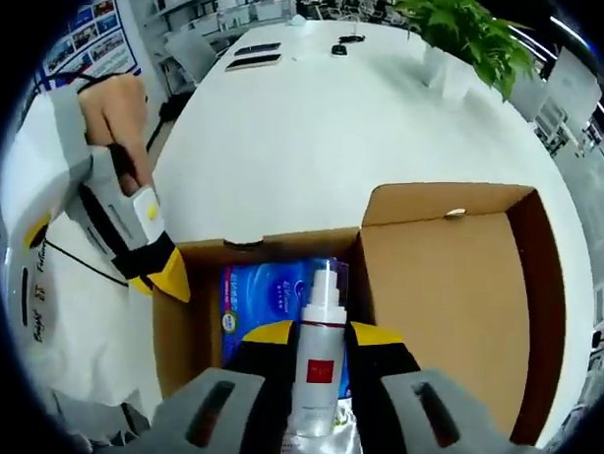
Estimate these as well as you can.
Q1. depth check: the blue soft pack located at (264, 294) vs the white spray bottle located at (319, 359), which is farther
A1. the blue soft pack

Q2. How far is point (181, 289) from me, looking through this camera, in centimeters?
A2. approximately 13.5 centimeters

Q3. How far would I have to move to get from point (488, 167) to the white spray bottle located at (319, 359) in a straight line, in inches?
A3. approximately 16.4 inches

